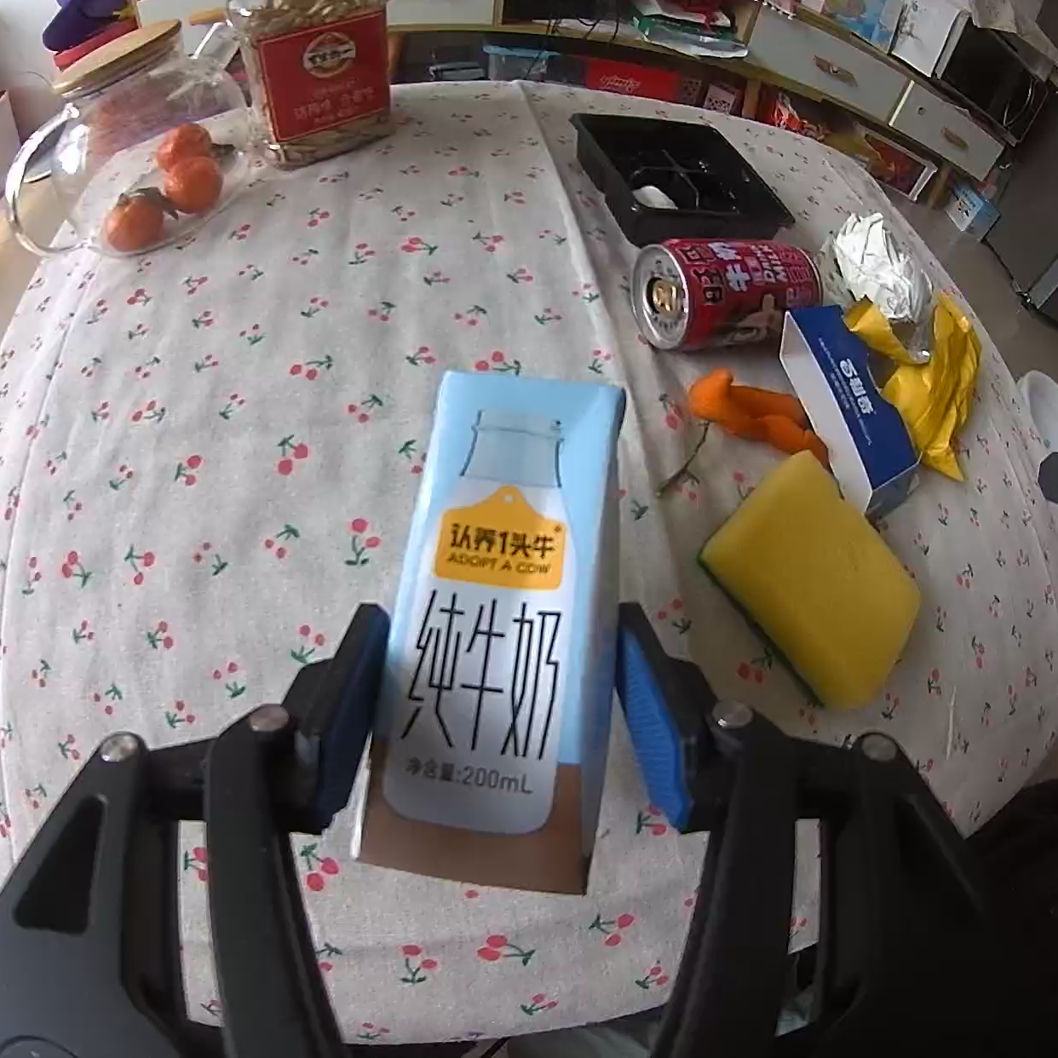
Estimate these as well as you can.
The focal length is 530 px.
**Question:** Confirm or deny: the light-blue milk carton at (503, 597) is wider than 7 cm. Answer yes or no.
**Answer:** No

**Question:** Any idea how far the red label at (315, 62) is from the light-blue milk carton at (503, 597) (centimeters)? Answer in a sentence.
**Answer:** They're about 31.1 cm apart.

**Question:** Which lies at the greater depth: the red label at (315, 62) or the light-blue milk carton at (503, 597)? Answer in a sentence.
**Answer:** The red label, it's more distant.

